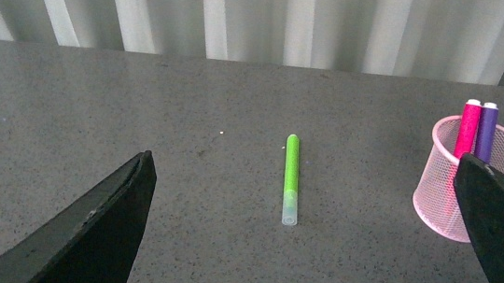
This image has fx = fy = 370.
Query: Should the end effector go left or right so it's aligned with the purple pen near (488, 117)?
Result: right
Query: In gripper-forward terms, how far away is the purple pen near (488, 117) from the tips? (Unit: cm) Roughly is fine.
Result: 22
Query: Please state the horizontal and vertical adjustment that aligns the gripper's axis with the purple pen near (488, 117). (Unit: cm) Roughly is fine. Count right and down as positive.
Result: (20, 13)
